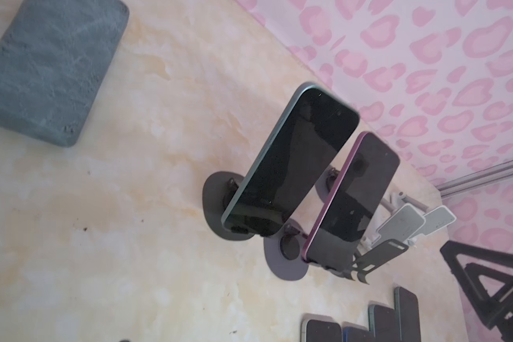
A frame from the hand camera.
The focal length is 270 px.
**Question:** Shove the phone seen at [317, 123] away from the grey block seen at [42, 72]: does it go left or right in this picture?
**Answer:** Right.

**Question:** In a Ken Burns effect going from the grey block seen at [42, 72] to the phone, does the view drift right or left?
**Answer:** Right.

